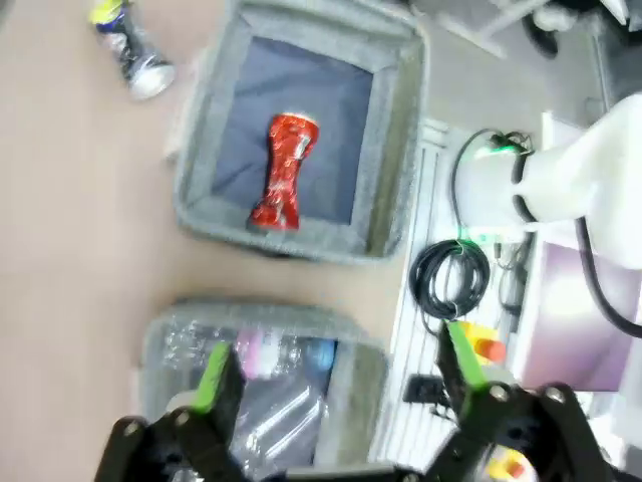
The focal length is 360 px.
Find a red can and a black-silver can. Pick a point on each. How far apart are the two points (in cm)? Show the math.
Red can: pixel (283, 171), depth ≈ 34.9 cm
Black-silver can: pixel (131, 55), depth ≈ 29.1 cm
Offset in the image plane ≈ 18.9 cm
Depth offset = 34.9 - 29.1 = 5.8 cm
Total distance = √(offset in the image plane² + depth offset²) = √(18.9² + 5.8²) = 19.8 cm
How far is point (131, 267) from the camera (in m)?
0.346
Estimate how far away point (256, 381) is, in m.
0.385
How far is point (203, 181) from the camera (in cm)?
35.8
